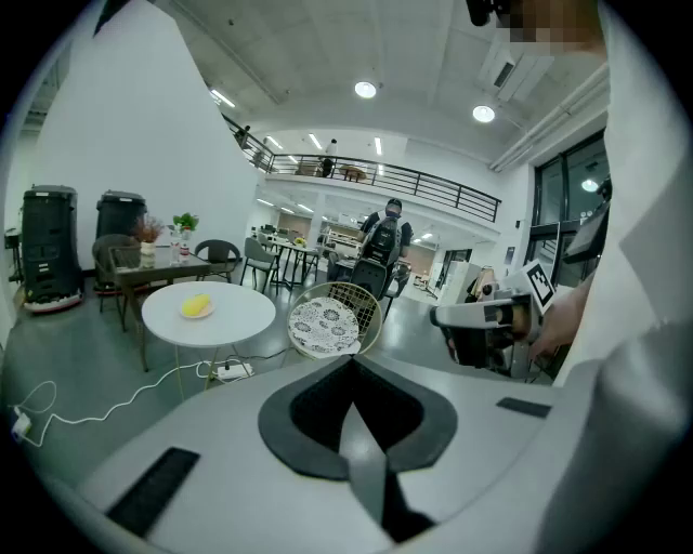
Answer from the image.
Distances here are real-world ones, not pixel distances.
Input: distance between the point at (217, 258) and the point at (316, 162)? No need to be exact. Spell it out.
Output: Four hundred eighty-seven centimetres.
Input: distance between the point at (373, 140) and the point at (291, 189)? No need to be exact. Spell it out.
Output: Three hundred fifty centimetres.
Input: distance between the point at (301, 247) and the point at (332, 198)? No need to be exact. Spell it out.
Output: Three hundred twenty-three centimetres.
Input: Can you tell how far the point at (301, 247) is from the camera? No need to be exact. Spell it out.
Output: Two hundred sixty-seven centimetres.
